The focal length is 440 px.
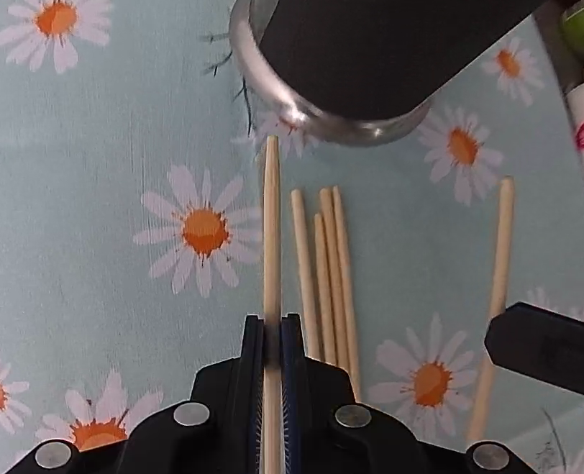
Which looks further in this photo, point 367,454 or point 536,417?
point 536,417

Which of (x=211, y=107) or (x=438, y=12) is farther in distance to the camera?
(x=211, y=107)

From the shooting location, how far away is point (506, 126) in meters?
0.258

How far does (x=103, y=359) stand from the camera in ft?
0.536

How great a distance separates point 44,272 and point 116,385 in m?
0.055

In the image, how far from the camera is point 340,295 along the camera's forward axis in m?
0.199

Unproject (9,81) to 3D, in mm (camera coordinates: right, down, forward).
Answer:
(-132, -72, 168)

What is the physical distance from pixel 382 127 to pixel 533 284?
0.134m

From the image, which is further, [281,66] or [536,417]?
[536,417]

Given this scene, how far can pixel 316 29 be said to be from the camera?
0.161 meters

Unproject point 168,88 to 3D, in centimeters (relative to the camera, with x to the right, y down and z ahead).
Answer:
(-5.7, -6.9, 19.3)

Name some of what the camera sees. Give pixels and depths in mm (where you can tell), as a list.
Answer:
- table (21, 184): 164 mm
- wooden chopstick (270, 234)

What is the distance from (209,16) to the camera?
0.677 feet

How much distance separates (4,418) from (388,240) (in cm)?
19.3

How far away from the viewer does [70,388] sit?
0.513ft

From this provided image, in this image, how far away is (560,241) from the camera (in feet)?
0.838

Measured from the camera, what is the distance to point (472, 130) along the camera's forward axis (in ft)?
0.810

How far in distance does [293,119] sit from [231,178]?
0.043 m
